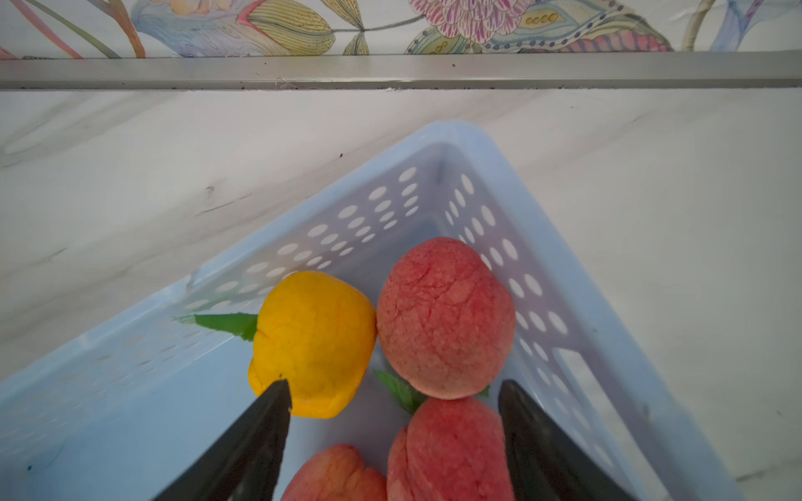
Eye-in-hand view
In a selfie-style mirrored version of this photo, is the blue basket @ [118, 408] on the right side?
yes
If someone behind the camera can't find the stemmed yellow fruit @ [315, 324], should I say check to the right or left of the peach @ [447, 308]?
left
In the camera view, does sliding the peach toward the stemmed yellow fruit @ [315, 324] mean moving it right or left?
left
